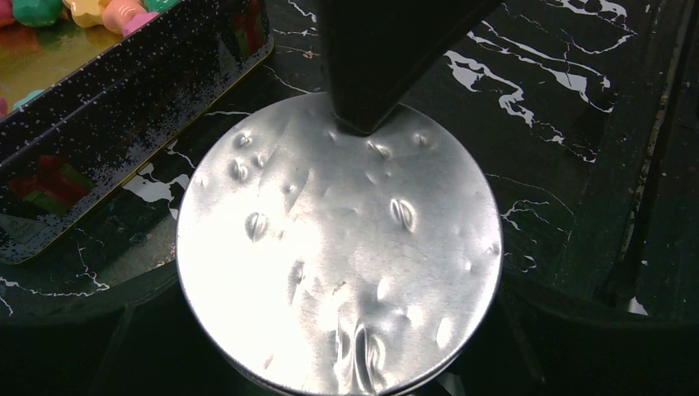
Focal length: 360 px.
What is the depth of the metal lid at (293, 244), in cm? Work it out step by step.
True size: about 7.7 cm
Edges: (177, 244), (501, 244)
Size in pixels = 501 - 177 = 324 px
Depth = focal length * true size / size in pixels = 360 * 7.7 / 324 = 8.6 cm
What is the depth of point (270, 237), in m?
0.086
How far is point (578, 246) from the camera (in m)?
0.160
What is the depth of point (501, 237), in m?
0.085
